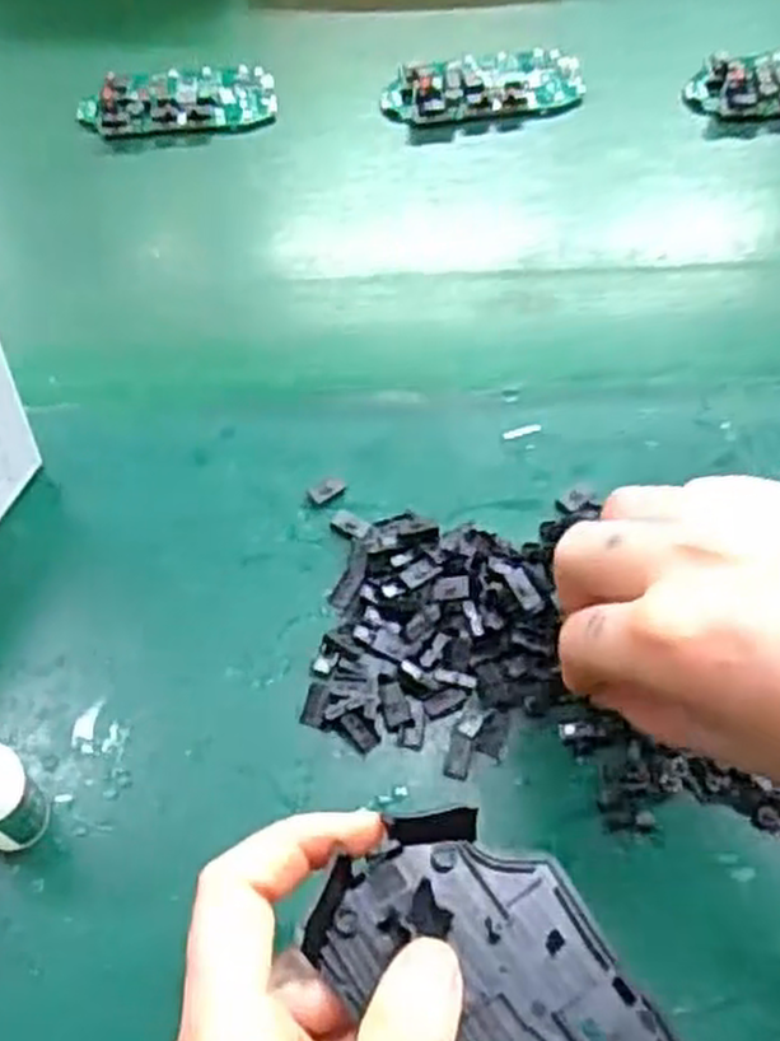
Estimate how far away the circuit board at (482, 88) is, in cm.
50.1
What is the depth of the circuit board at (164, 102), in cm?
50.3
